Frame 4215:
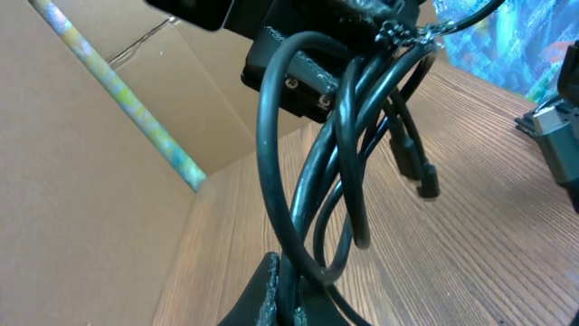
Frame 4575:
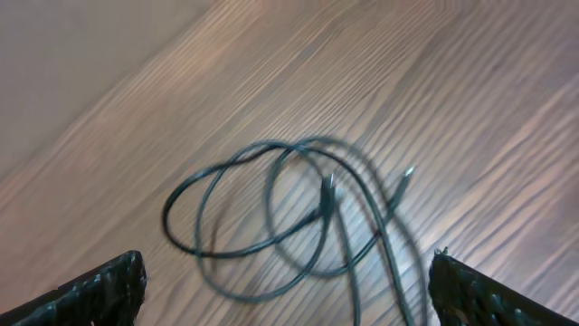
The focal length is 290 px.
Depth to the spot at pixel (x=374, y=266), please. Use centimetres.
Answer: 23.7 centimetres
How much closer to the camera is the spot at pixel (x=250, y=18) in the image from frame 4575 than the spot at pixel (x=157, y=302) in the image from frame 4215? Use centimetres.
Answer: 24.1 centimetres
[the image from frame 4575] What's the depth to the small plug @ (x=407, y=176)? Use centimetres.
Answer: 25.8 centimetres
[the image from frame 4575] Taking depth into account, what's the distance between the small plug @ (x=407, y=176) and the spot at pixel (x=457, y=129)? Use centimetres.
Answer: 6.5 centimetres
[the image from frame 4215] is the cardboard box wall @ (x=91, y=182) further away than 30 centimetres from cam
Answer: Yes
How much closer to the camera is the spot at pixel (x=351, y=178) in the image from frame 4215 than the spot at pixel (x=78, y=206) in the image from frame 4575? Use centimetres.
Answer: 24.7 centimetres
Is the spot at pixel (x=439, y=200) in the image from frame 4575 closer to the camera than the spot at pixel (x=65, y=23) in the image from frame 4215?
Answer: Yes
